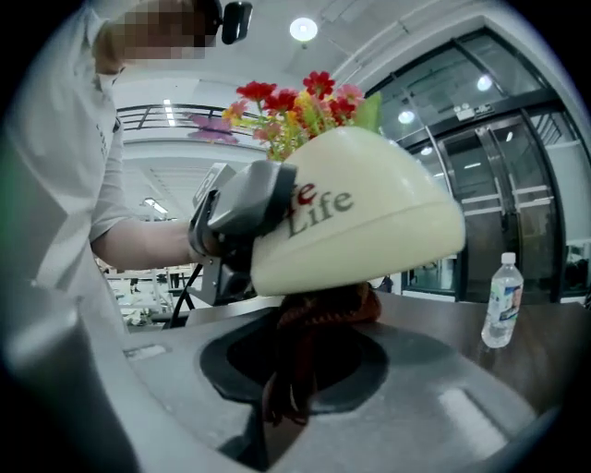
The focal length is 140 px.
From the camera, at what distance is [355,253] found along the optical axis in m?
0.093

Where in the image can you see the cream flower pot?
[364,217]

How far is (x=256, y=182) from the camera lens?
9.7cm

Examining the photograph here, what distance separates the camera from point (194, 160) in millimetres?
1625

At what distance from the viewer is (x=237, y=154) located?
6.163 feet

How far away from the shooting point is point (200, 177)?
2505 millimetres

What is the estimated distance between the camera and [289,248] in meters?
0.102

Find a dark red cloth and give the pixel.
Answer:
[319,319]

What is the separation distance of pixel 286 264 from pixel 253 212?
45 millimetres

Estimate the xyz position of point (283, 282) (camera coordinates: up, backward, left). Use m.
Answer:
(-0.033, -0.101, 0.010)

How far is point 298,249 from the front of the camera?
0.101 m

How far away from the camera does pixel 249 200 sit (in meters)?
0.095

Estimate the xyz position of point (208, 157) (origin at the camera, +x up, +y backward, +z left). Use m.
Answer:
(1.162, -1.662, 1.278)
